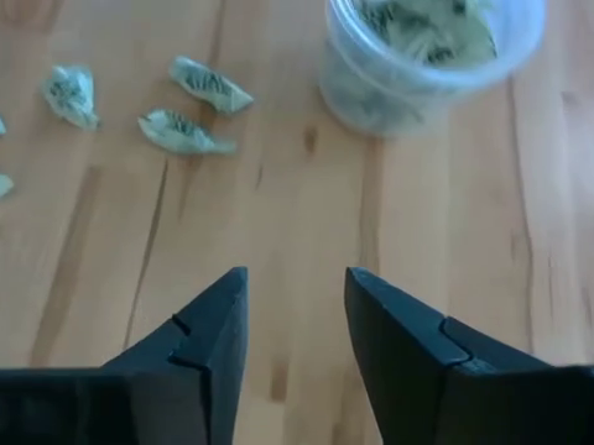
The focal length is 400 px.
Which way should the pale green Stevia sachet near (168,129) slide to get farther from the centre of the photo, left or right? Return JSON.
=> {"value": "left"}
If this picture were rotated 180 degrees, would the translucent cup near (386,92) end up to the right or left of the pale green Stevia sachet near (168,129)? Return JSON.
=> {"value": "left"}
